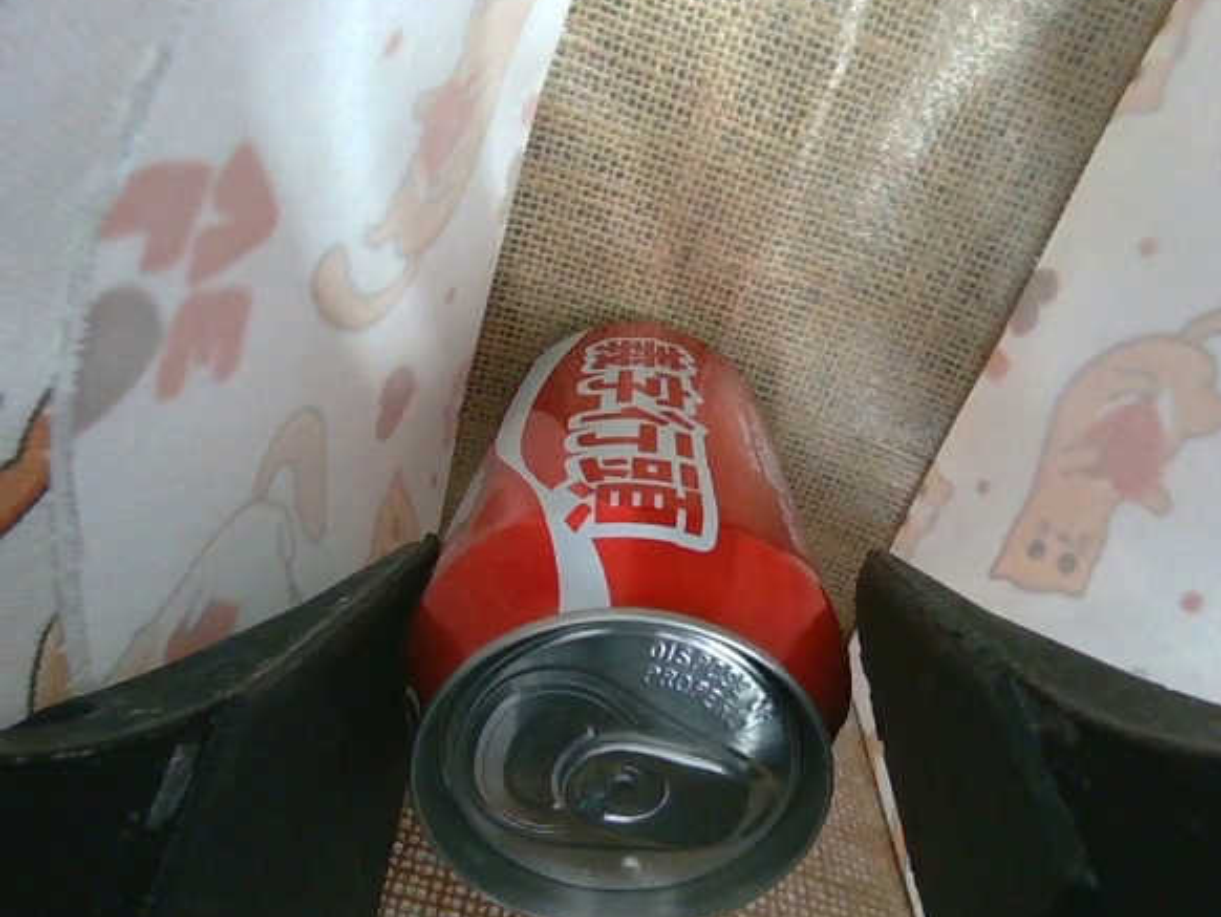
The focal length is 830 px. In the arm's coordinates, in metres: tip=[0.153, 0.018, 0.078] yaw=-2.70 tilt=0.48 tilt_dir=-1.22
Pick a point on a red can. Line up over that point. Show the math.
Red can: pixel (632, 664)
Where the gripper would land: (646, 565)
Gap right in the picture ≈ -0.003 m
Gap up in the picture ≈ 0.017 m (measured in the arm's xy plane; from this camera angle, the point appears below the landing spot)
Picture right, in the arm's axes = (cos(yaw), sin(yaw)) = (cos(-2.70), sin(-2.70)) = (-0.904, -0.427)
Picture up, in the arm's axes = (-sin(yaw), cos(yaw)) = (0.427, -0.904)
Move = gap right * picture right + gap up * picture up = -0.003 * (-0.904, -0.427) + 0.017 * (0.427, -0.904) = (0.010, -0.014) m
New position = tip + move = (0.153, 0.018) + (0.010, -0.014) = (0.163, 0.004) m
Length of the move = sqrt(0.010^2 + (-0.014)^2) = 0.017 m
Lined up before moving (within 0.02 m)? 0.017 < 0.02, so yes
